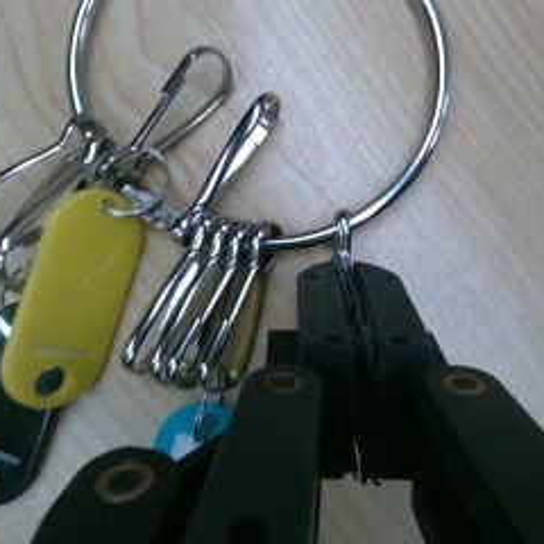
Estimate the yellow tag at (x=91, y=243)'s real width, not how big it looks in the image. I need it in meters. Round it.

~0.02 m

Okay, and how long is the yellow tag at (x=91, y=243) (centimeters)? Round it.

~5 cm

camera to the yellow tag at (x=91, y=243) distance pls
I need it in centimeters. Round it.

~10 cm

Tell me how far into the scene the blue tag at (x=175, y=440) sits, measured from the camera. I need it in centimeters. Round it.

~11 cm

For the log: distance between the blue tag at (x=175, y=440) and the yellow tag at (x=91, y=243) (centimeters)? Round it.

~5 cm

